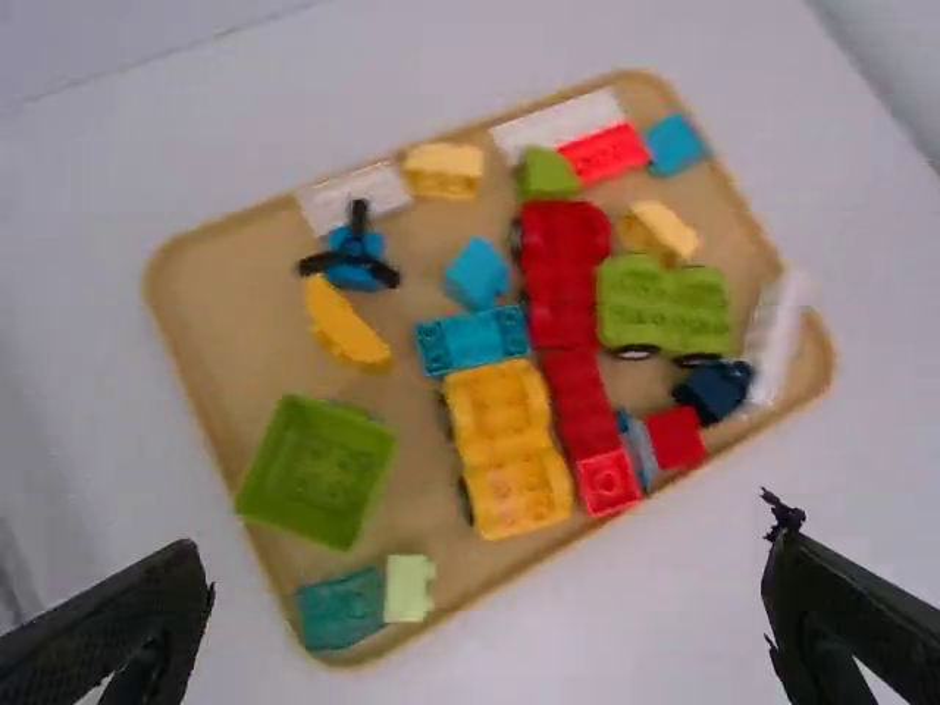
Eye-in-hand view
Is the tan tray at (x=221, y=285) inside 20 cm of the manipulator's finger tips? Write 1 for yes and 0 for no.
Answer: 0
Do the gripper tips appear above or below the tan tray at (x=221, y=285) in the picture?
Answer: below
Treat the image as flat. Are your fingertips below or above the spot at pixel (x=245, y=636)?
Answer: above
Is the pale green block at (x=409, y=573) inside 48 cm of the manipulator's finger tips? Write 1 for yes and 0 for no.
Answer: 1
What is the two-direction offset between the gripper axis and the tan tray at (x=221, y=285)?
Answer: 15.7 cm to the left, 3.9 cm down
